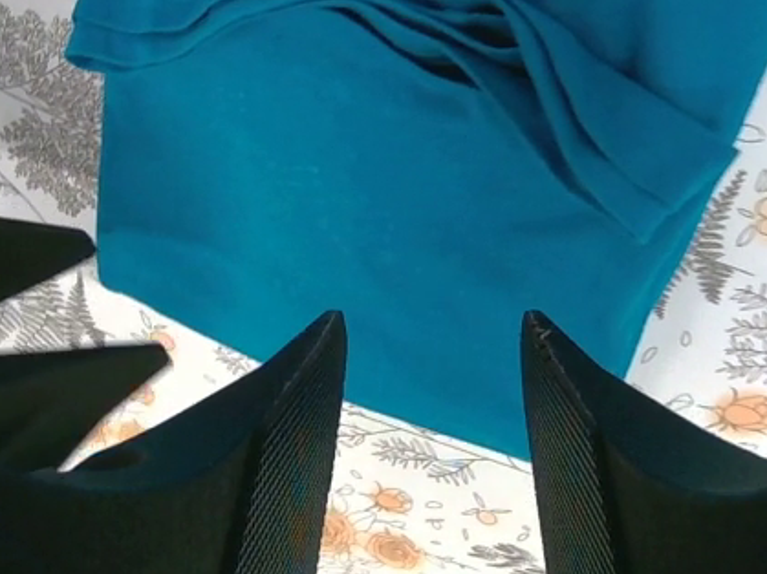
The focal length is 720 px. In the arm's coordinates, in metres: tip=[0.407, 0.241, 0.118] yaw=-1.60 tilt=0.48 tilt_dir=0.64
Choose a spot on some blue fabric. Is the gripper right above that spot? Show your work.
Blue fabric: at (431, 41)
Where the gripper would land: (521, 163)
Gap right in the image ~ -0.027 m
Gap up in the image ~ 0.037 m
Image right, in the arm's axes = (cos(yaw), sin(yaw)) = (cos(-1.60), sin(-1.60)) = (-0.029, -1.000)
Image up, in the arm's axes = (-sin(yaw), cos(yaw)) = (1.000, -0.029)
Move = gap right * image right + gap up * image up = -0.027 * (-0.029, -1.000) + 0.037 * (1.000, -0.029) = (0.038, 0.026) m
Goal = tip + move = (0.407, 0.241) + (0.038, 0.026) = (0.445, 0.267) m
Distance to move = sqrt(0.038**2 + 0.026**2) = 0.046 m
Lined up (within 0.02 m)? 0.046 >= 0.02, so no
